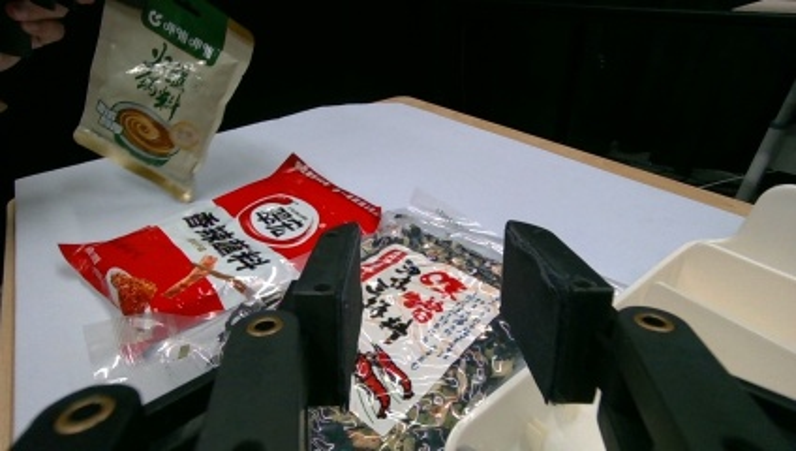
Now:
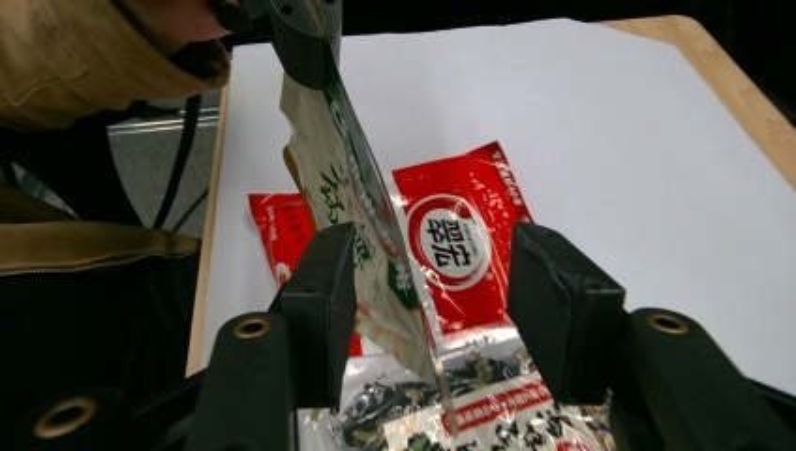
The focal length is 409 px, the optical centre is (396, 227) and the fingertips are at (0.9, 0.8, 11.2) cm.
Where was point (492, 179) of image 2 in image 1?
[302, 178]
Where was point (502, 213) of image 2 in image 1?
[317, 192]
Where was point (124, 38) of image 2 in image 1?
out of view
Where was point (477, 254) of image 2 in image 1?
[307, 218]
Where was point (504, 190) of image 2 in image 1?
[313, 181]
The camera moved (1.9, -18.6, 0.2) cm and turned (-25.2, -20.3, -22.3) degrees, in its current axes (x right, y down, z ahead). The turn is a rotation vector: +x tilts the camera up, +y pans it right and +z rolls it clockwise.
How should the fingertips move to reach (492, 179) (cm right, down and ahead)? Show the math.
Same point in image 1: (302, 178)
Lens distortion: small
Without the rotation = (302, 178) rotated by (25.2, 20.3, 22.3) degrees = (514, -34)
Shift in y = -34 - 179 = -213 px
Pixels from centre = -34 - 227 = -261 px
Depth = (focal length · move down - pixels from centre · move ahead) / shift = (409 · (-18.6) - (-261) · 0.2) / (-213) = (-7607.4 - (-52.2)) / (-213) = -7555.2 / (-213) = 35.5 cm
Right of the camera = (x - centre x) · depth / focal length = (492 - 396) · 35.5 / 409 = 8.3 cm
Down from the camera = (y - centre y) · depth / focal length = (179 - 227) · 35.5 / 409 = -4.2 cm
From the fingertips = (right, down, depth) - fingertips = (8.3, -4.2, 35.5) - (0.9, 0.8, 11.2) = (7.4, -5.0, 24.3) cm
If I closed now, would that point be between the fingertips? no
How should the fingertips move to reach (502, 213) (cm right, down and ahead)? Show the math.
Same point in image 1: (317, 192)
Lens distortion: small
Without the rotation = (317, 192) rotated by (25.2, 20.3, 22.3) degrees = (524, -10)
Shift in y = -10 - 213 = -223 px
Pixels from centre = -10 - 227 = -237 px
Depth = (focal length · move down - pixels from centre · move ahead) / shift = (409 · (-18.6) - (-237) · 0.2) / (-223) = (-7607.4 - (-47.4)) / (-223) = -7560 / (-223) = 33.9 cm
Right of the camera = (x - centre x) · depth / focal length = (502 - 396) · 33.9 / 409 = 8.8 cm
Down from the camera = (y - centre y) · depth / focal length = (213 - 227) · 33.9 / 409 = -1.2 cm
From the fingertips = (right, down, depth) - fingertips = (8.8, -1.2, 33.9) - (0.9, 0.8, 11.2) = (7.9, -2.0, 22.7) cm
If I closed now, would that point be between the fingertips? no
